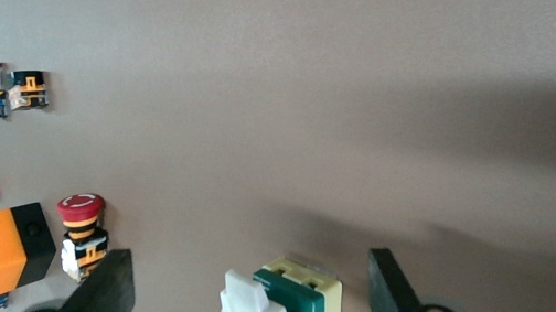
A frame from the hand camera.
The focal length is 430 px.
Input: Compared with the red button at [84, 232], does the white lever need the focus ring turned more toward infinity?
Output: No
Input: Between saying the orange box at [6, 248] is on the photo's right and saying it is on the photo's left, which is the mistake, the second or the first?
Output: The first
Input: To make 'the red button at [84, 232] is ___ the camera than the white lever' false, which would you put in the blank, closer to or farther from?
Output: Closer to
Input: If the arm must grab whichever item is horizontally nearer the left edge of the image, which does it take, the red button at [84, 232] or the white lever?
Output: The red button
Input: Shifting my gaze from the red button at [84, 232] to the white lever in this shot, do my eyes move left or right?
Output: Right
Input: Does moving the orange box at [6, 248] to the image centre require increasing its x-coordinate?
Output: Yes
